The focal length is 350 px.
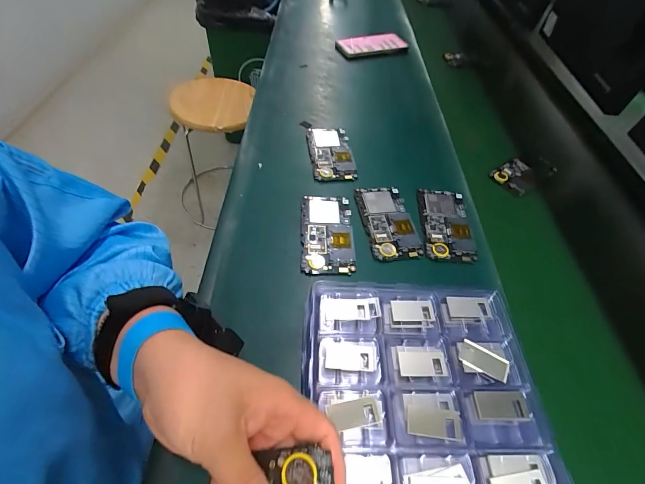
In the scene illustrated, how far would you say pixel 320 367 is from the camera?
31.3cm

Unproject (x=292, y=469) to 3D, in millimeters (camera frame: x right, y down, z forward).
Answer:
(-17, 126, 194)

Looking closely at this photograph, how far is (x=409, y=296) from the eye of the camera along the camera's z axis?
1.193ft

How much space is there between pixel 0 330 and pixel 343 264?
306 millimetres

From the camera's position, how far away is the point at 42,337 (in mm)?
212

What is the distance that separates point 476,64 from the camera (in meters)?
0.804

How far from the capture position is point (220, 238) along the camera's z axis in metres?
0.441

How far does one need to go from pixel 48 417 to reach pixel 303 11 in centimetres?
97.6

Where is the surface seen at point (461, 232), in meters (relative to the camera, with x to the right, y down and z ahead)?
(0.184, -0.013, 0.457)

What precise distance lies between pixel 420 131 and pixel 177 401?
0.548m

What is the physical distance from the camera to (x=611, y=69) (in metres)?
0.627

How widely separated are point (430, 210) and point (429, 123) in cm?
19.8

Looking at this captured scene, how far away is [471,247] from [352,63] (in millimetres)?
531

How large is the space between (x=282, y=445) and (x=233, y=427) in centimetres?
3.8

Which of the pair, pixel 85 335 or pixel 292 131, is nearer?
pixel 85 335

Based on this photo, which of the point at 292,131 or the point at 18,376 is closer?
the point at 18,376

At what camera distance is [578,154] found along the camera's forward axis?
68.6 cm

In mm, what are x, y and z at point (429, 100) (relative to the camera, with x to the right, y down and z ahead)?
(193, -256, 618)

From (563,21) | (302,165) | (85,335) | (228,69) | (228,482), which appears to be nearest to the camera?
(228,482)

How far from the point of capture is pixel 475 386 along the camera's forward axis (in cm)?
31.2

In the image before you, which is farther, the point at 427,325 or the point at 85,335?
the point at 427,325

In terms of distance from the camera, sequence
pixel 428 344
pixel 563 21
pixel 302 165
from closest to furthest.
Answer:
pixel 428 344, pixel 302 165, pixel 563 21

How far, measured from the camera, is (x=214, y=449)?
18.1 cm
